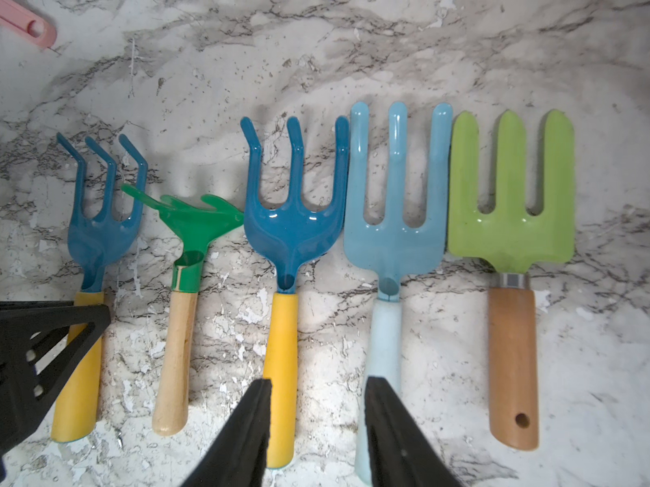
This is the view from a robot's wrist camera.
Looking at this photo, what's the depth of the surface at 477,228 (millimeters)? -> 175 millimeters
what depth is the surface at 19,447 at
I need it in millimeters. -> 208 millimeters
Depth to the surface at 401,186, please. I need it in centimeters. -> 18.1 centimeters
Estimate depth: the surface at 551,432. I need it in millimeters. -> 174 millimeters
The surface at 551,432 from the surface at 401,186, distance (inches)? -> 6.5 inches
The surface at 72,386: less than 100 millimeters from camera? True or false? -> false
